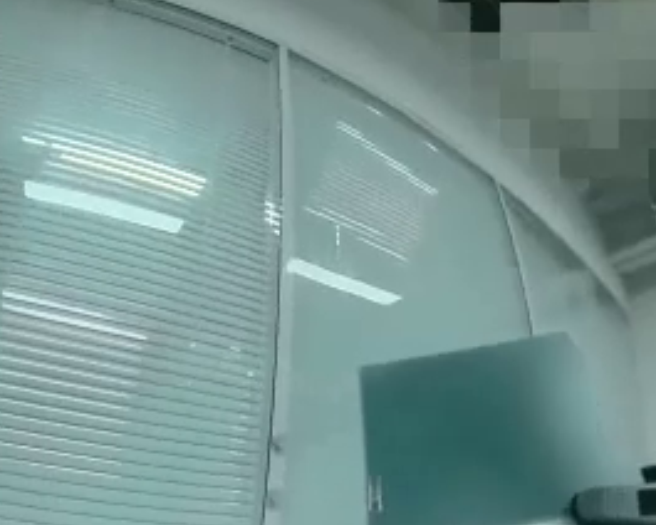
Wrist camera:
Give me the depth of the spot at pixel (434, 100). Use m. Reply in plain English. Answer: The depth of the spot at pixel (434, 100) is 1.772 meters.
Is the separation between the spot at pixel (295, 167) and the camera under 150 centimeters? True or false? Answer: True.
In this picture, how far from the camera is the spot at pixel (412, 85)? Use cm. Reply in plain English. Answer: Along the camera's viewing axis, the spot at pixel (412, 85) is 169.8 centimeters out.
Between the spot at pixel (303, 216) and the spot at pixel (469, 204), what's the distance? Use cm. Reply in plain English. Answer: Going straight from the spot at pixel (303, 216) to the spot at pixel (469, 204) covers 83.5 centimeters.
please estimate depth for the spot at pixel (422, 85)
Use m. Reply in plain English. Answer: The z-distance from the camera to the spot at pixel (422, 85) is 1.775 meters.
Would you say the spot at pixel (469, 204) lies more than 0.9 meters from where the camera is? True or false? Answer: True.
